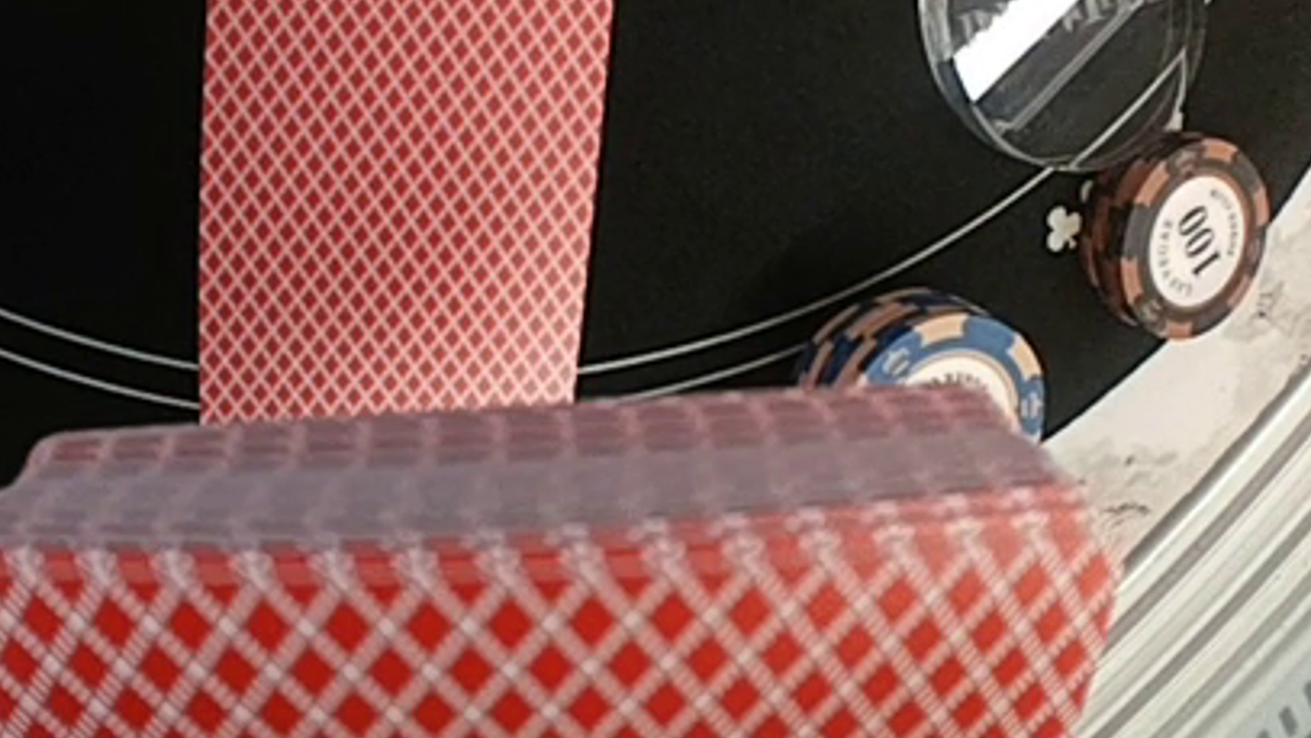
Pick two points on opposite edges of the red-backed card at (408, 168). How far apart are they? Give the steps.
Real size ≈ 6.2 cm
Edge pixels: (204, 157), (593, 178)
Size in the image = √((593 − 204)² + (178 − 157)²) = 390 px
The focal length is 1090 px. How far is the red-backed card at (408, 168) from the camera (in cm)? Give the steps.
Distance = focal length × real size ÷ size in the image = 1090 × 6.2 ÷ 390 = 17.3 cm
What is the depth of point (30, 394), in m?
0.171
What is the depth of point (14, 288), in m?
0.166
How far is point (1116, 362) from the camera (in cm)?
20.2
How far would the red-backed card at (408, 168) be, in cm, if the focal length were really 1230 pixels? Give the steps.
Distance = focal length × real size ÷ size in the image = 1230 × 6.2 ÷ 390 = 19.6 cm
